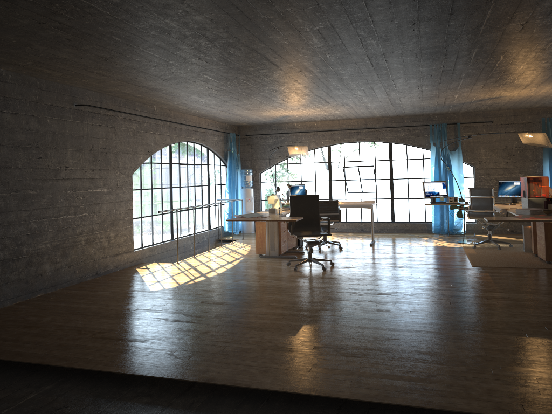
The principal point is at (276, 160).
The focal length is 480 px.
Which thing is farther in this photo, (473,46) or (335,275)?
(335,275)

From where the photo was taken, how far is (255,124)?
11169 mm

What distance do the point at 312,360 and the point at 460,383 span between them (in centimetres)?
97

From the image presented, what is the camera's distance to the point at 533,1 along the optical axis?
347 cm

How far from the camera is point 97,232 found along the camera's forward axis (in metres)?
6.44

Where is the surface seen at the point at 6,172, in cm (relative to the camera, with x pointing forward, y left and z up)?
(508, 288, -12)

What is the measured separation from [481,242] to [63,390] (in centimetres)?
680

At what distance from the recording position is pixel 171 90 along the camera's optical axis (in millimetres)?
6582

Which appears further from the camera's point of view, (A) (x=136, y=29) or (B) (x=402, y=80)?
(B) (x=402, y=80)

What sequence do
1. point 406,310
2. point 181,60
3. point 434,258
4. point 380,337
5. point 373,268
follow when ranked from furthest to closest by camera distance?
point 434,258 → point 373,268 → point 181,60 → point 406,310 → point 380,337

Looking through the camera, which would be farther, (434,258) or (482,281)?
(434,258)

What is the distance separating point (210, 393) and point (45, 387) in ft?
3.73

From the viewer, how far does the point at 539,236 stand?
6.66 meters

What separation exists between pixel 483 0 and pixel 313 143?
7505 millimetres

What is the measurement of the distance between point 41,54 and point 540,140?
683 cm

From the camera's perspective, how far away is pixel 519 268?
20.4 feet

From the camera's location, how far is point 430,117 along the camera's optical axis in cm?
1012

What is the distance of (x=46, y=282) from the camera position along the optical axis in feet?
18.2

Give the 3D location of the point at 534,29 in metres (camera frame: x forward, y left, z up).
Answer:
(4.16, -2.26, 1.15)

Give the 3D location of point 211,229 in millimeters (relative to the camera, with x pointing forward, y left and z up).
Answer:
(9954, 1359, -1435)

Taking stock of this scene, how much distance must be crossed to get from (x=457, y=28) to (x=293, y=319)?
9.60 ft

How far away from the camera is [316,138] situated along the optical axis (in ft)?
35.6

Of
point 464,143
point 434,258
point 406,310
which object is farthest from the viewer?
point 464,143
